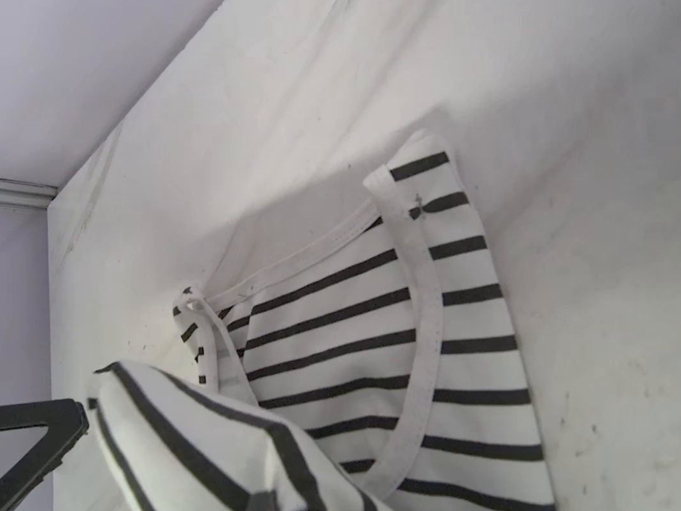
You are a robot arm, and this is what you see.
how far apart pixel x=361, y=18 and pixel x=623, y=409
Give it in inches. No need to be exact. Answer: 8
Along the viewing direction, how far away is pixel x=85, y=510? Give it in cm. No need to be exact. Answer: 46
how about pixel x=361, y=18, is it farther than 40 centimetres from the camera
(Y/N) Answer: N
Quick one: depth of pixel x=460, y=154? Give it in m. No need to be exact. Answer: 0.19
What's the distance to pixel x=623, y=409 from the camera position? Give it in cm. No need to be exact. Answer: 15
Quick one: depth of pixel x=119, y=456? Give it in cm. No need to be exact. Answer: 11
